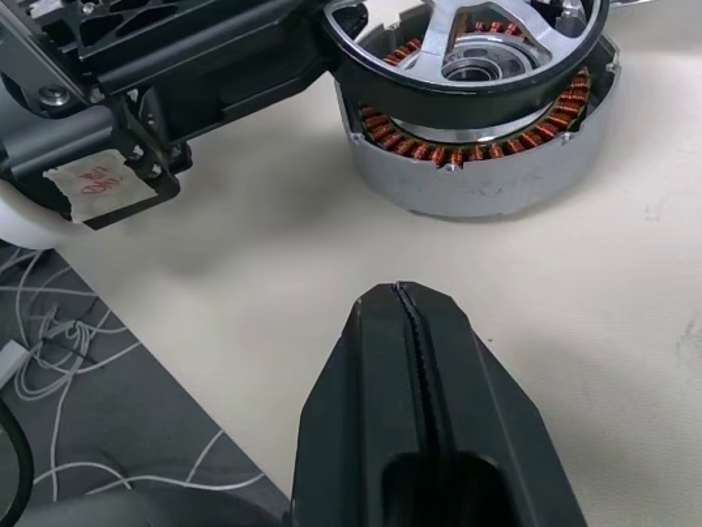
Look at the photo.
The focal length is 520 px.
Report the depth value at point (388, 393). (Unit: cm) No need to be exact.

6 centimetres

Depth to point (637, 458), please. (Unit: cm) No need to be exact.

12 centimetres

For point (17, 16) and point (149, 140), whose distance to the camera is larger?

point (149, 140)

